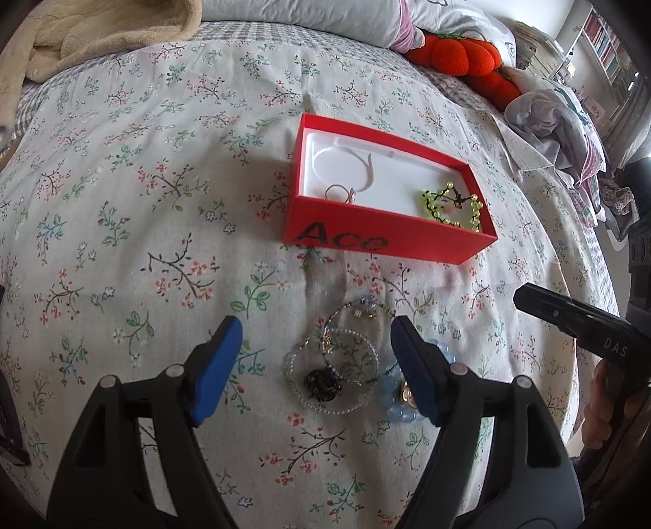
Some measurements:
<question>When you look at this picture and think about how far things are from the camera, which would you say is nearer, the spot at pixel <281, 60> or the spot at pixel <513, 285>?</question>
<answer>The spot at pixel <513, 285></answer>
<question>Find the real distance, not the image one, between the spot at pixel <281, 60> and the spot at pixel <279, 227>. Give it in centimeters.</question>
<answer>Around 29.4 centimeters</answer>
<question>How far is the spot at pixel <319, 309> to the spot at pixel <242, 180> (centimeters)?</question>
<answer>Around 12.6 centimeters</answer>
